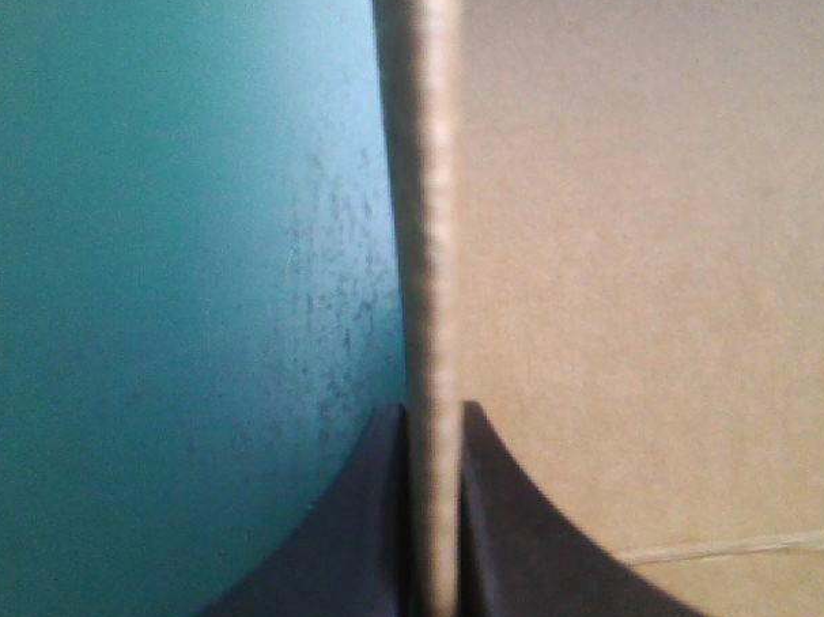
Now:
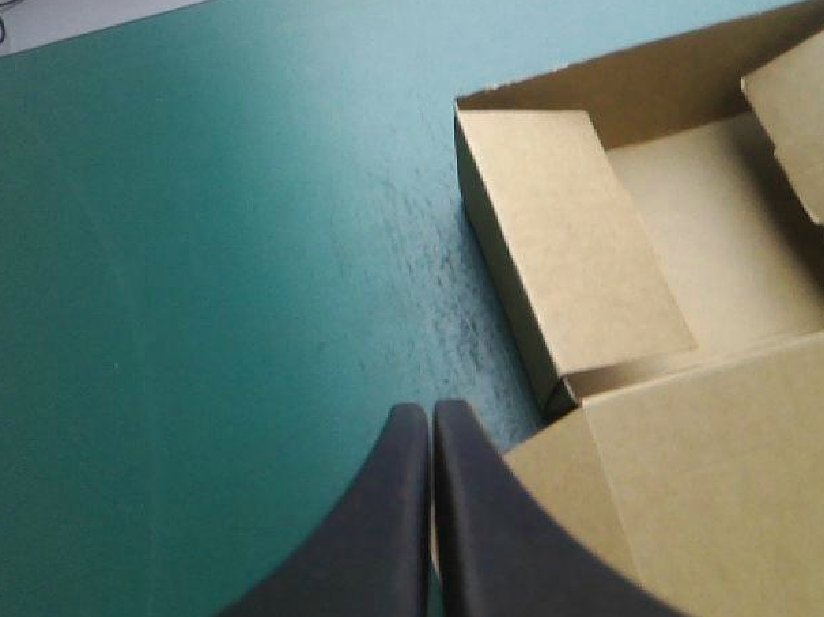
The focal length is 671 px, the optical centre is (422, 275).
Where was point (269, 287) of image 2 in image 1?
[84, 274]
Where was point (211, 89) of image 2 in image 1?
out of view
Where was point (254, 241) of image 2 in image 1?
[82, 191]
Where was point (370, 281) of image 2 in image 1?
[243, 310]
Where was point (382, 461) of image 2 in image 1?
on the gripper
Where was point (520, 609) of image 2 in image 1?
on the gripper
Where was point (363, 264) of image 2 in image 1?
[241, 279]
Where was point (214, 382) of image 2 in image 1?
out of view
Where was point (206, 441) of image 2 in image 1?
out of view
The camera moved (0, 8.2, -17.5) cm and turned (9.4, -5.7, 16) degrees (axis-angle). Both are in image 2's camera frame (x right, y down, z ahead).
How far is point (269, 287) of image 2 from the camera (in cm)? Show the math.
In image 1: (84, 274)
Lens distortion: small
Corrected for the turn = (84, 274) rotated by (-9.4, 5.7, -16) degrees = (184, 464)
Shift in y = 464 - 287 = 177 px
Pixels from centre = 464 - 275 = 189 px
Depth = (focal length × move down - pixels from centre × move ahead) / shift = (671 × 8.2 - 189 × (-17.5)) / 177 = (5502.2 - (-3307.5)) / 177 = 8809.7 / 177 = 49.8 cm
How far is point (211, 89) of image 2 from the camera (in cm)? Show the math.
In image 1: out of view, so can't triangulate
Estimated depth ≈ 59.0 cm
